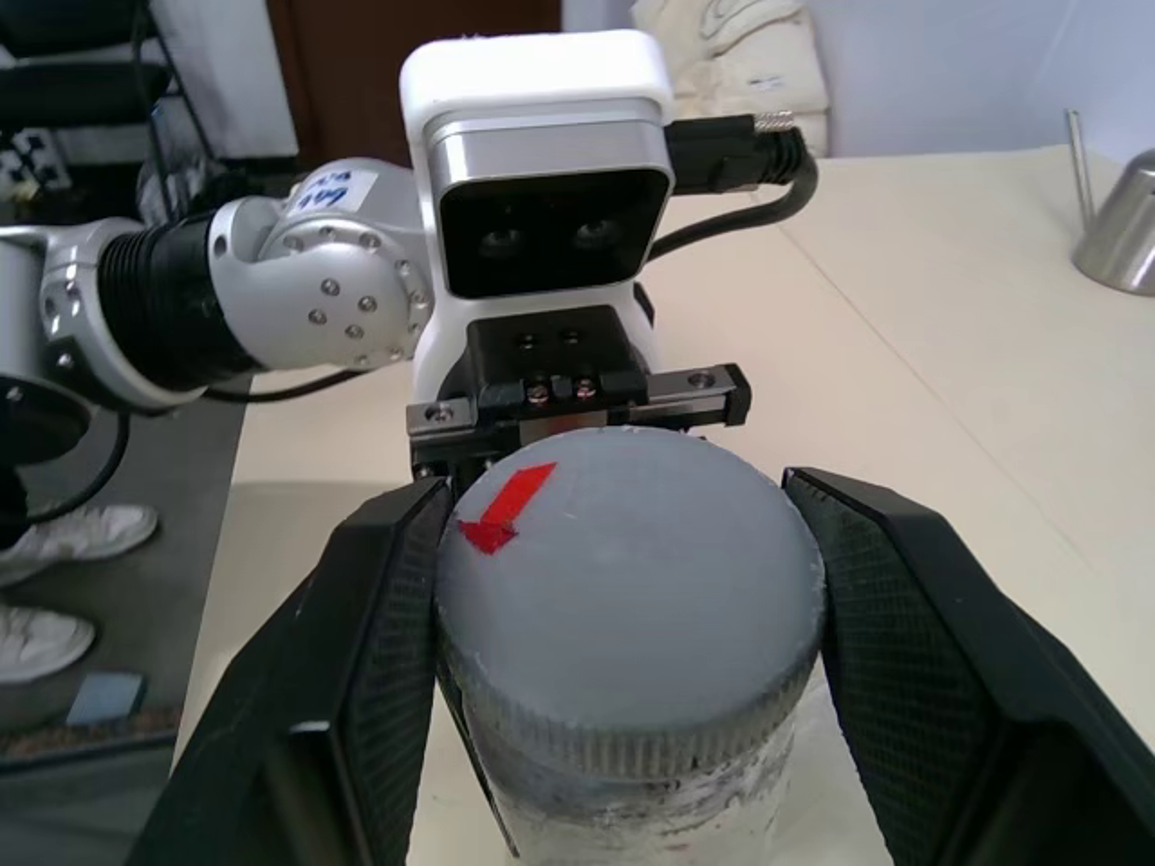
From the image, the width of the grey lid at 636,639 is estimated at 45 mm.
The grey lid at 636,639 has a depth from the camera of 77 mm.
